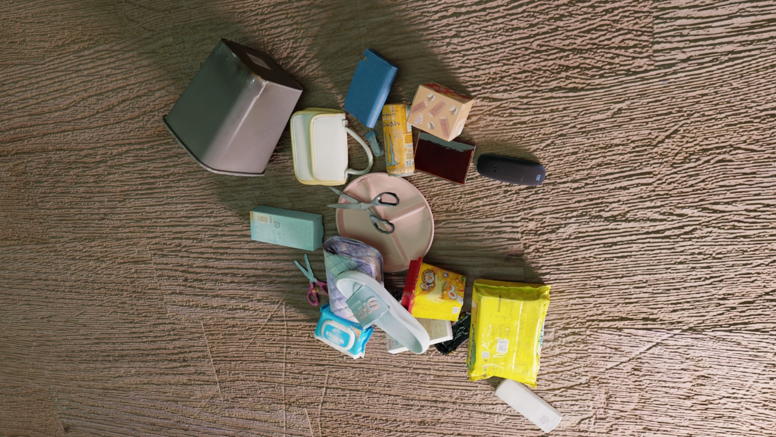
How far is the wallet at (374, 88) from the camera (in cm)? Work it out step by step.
Edges: (383, 57), (358, 120)
True size ≈ 13.6 cm
Size in pixels = sqrt((383 - 358)^2 + (120 - 57)^2) = 68 px
Focal length ≈ 560 px
Depth = focal length * true size / size in pixels = 560 * 13.6 / 68 = 112.0 cm
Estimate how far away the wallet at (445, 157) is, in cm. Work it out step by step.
Edges: (415, 147), (470, 162)
True size ≈ 11.9 cm
Size in pixels = sqrt((470 - 415)^2 + (162 - 147)^2) = 57 px
Depth = focal length * true size / size in pixels = 560 * 11.9 / 57 = 116.9 cm
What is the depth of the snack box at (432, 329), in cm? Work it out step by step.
Edges: (386, 341), (451, 324)
True size ≈ 15.2 cm
Size in pixels = sqrt((451 - 386)^2 + (341 - 324)^2) = 67 px
Depth = focal length * true size / size in pixels = 560 * 15.2 / 67 = 127.0 cm
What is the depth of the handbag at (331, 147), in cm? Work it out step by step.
Edges: (292, 155), (373, 155)
True size ≈ 17.5 cm
Size in pixels = 373 - 292 = 81 px
Depth = focal length * true size / size in pixels = 560 * 17.5 / 81 = 121.0 cm
